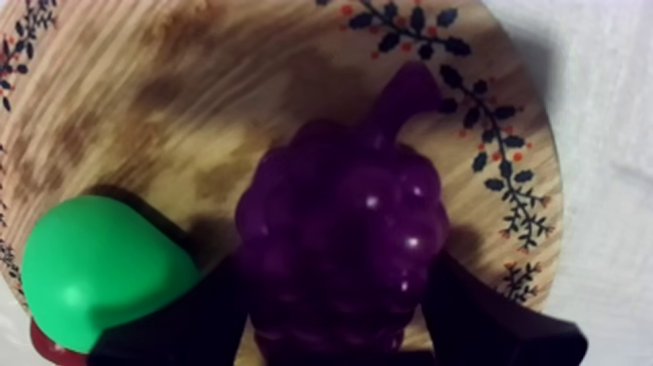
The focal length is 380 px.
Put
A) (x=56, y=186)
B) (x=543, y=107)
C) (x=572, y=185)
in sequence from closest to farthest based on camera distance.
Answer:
(x=543, y=107) → (x=572, y=185) → (x=56, y=186)

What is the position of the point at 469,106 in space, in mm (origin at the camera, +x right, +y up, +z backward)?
(50, 28, -122)

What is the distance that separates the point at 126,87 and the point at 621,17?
208mm

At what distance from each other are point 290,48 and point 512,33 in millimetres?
81

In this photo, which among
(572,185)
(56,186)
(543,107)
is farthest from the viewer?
(56,186)

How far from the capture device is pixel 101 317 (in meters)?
0.114

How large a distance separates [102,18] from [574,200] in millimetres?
214

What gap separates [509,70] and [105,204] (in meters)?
0.161

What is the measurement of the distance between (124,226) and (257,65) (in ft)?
0.260

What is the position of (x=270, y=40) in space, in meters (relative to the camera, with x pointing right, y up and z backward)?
(-0.019, 0.050, -0.123)

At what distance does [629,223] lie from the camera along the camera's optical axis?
142 mm

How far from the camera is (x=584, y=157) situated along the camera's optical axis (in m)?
0.132

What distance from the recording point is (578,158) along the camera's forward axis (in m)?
0.133

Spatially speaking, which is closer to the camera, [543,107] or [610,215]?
[543,107]

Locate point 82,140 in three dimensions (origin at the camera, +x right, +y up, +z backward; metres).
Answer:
(-0.113, 0.021, -0.146)

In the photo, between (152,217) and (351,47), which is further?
(152,217)

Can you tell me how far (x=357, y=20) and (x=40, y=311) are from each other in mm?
160

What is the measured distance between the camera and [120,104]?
5.46 inches

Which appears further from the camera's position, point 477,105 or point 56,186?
point 56,186

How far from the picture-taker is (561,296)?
160 millimetres

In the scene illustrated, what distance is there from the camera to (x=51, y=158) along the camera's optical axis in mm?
151

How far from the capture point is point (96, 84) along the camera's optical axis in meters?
0.135

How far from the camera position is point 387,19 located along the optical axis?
0.373 feet
